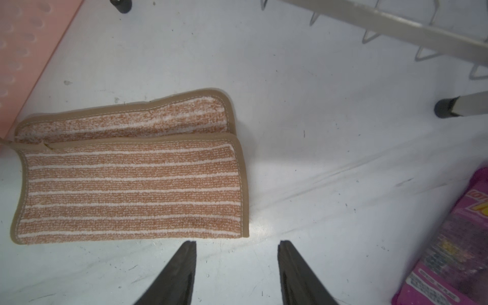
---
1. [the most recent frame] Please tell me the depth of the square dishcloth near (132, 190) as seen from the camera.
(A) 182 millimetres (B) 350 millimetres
A
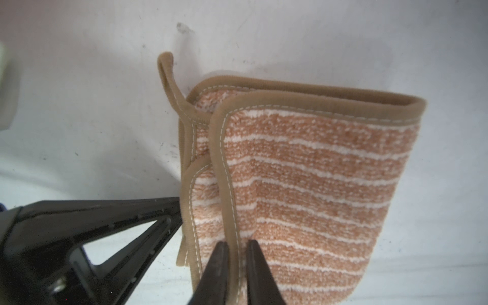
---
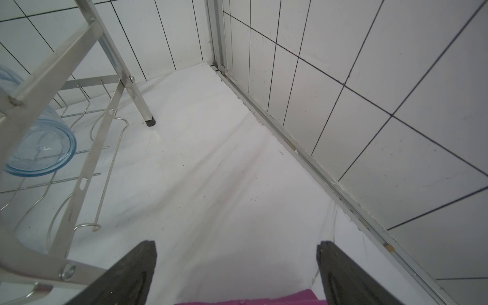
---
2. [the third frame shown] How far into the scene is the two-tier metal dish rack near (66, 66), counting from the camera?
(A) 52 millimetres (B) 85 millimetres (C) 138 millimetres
C
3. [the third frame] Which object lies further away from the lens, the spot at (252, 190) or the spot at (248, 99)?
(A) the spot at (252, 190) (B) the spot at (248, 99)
B
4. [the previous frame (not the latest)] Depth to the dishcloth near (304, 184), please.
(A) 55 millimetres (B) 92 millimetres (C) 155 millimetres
B
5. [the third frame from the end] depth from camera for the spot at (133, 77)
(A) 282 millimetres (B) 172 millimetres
B
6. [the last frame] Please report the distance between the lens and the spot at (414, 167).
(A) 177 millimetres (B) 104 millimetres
A
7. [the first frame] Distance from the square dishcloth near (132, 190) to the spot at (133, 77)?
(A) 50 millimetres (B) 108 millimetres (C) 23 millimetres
B
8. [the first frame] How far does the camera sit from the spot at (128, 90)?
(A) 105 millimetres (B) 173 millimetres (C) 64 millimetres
B
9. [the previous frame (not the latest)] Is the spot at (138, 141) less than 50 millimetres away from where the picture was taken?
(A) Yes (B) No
B
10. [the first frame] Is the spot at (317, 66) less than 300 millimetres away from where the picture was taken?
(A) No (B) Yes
B
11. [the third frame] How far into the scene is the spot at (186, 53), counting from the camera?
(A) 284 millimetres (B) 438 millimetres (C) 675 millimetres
B
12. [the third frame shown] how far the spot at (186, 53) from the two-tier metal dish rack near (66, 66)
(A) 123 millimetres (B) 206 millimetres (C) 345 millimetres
C
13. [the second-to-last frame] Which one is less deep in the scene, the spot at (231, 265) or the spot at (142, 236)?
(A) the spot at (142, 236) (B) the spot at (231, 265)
B
